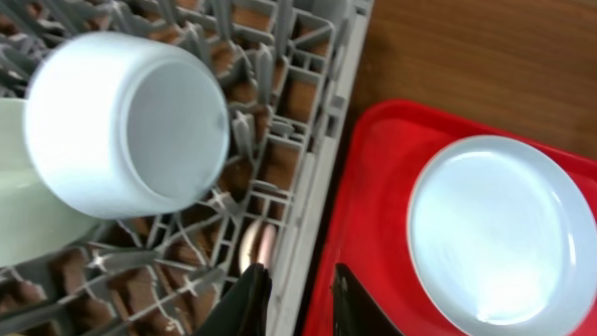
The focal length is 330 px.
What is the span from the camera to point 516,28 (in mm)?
371

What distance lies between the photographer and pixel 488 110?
34.2cm

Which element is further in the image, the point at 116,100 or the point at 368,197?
the point at 368,197

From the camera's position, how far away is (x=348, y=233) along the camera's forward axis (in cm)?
29.2

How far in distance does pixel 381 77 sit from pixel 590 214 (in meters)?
0.235

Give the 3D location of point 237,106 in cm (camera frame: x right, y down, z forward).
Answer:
(-5.2, -5.3, 27.8)

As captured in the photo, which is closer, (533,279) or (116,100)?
(116,100)

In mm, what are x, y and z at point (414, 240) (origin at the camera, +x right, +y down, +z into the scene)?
(102, 65, 288)

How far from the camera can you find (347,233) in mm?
292

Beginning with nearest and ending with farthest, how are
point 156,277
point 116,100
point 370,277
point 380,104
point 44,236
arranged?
point 116,100
point 44,236
point 156,277
point 370,277
point 380,104

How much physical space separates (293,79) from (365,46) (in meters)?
0.088

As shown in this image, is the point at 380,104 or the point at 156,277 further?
the point at 380,104

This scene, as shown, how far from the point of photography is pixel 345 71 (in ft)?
0.713

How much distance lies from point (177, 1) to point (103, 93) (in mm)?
212

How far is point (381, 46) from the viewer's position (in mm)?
343

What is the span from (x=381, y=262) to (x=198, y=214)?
16.3 cm

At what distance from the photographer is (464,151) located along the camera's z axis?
31.0 cm

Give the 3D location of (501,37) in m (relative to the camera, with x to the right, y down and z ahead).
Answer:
(0.232, -0.149, 0.366)

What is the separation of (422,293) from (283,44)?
0.253m

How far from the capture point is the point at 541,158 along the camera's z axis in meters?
0.310

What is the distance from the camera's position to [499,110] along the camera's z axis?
1.126 feet

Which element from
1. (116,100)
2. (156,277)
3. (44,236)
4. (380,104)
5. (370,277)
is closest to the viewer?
(116,100)

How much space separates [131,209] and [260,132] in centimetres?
13.9
